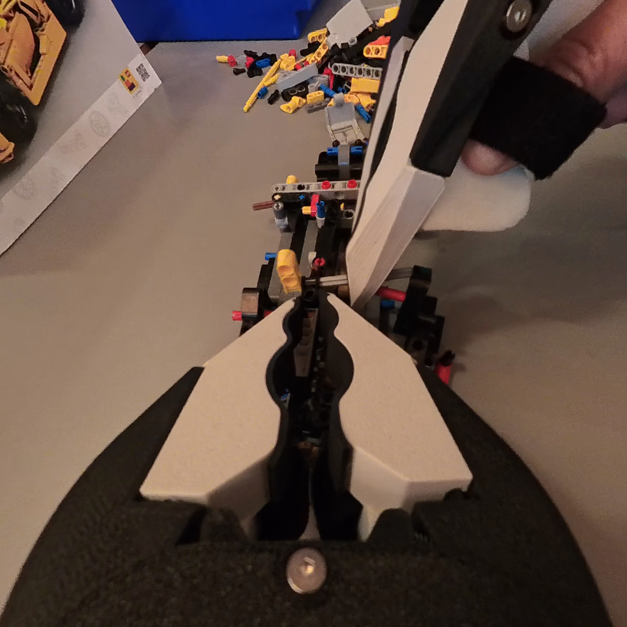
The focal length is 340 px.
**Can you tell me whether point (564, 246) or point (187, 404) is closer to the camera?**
point (187, 404)

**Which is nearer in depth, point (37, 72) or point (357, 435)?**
point (357, 435)

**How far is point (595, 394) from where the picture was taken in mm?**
157 mm

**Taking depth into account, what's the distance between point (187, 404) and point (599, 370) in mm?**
188 mm

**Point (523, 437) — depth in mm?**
151 mm

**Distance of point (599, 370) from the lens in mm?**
162 mm

